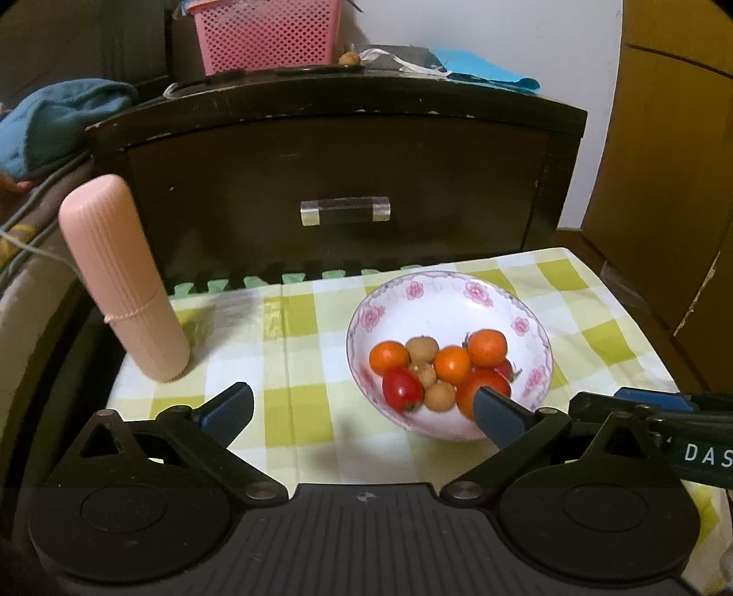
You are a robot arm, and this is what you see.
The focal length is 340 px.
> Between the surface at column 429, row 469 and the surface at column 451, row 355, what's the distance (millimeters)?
94
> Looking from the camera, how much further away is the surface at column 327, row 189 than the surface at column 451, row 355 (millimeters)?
59
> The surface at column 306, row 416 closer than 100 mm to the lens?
no
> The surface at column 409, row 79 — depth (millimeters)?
261
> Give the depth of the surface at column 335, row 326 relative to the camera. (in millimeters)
342
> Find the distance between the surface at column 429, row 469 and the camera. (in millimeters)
241
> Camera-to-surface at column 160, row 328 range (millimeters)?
248
